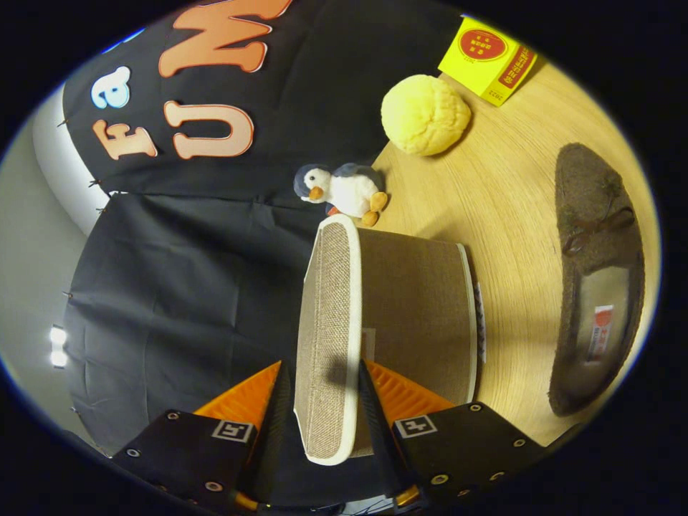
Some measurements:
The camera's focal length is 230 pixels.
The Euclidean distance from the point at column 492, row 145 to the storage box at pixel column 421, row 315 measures 27.9 cm.
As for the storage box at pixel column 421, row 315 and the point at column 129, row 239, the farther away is the point at column 129, row 239.
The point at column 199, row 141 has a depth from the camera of 60.9 cm.
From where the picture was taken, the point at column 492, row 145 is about 24.1 cm away.
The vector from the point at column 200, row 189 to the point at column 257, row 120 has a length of 57.5 cm.
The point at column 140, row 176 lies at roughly 75.2 cm from the camera.
